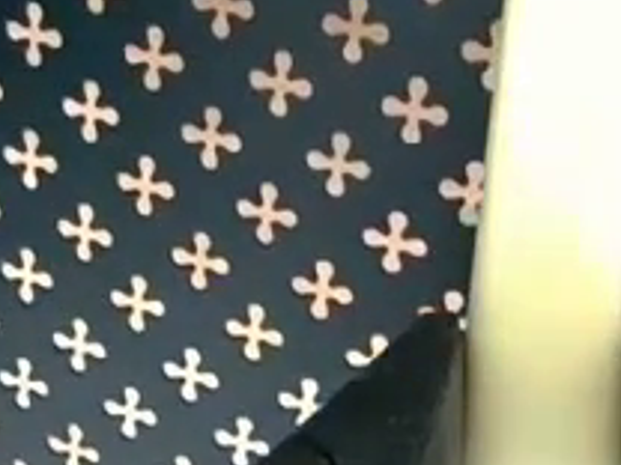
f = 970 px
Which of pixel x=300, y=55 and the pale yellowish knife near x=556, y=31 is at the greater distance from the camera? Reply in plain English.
As for pixel x=300, y=55 and the pale yellowish knife near x=556, y=31, the farther away is pixel x=300, y=55.

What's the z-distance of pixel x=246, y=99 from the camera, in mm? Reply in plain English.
Relative to the camera, pixel x=246, y=99 sits at a depth of 116mm.

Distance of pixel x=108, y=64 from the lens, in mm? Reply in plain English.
Pixel x=108, y=64 is at a depth of 121mm.

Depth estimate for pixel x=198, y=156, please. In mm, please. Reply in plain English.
The estimated depth of pixel x=198, y=156 from the camera is 120mm.

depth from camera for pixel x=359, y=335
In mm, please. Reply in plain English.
Pixel x=359, y=335 lies at roughly 121mm from the camera.

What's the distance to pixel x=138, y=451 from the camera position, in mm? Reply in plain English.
Pixel x=138, y=451 sits 138mm from the camera.

